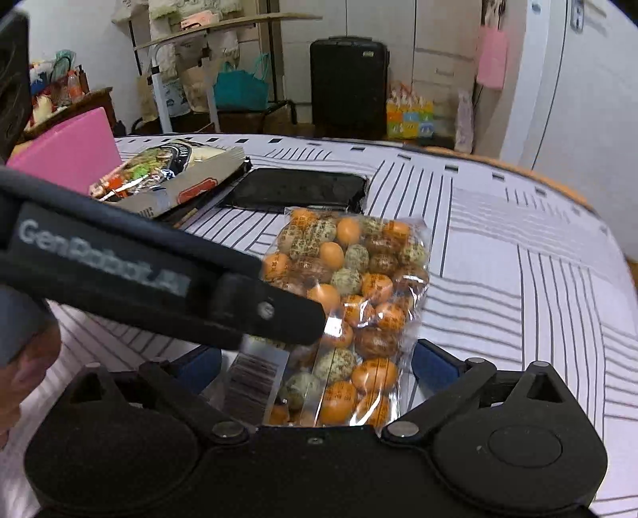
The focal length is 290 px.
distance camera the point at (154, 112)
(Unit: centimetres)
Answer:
About 143 centimetres.
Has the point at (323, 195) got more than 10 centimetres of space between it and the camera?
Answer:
Yes
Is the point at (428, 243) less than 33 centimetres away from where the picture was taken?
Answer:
Yes
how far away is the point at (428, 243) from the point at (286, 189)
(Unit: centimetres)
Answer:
About 12 centimetres apart.
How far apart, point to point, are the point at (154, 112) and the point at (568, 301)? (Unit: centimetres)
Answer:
~201 centimetres
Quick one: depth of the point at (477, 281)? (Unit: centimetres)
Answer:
Maybe 17 centimetres.
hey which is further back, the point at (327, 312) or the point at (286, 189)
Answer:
Probably the point at (286, 189).
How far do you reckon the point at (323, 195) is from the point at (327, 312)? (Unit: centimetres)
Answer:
approx 12 centimetres
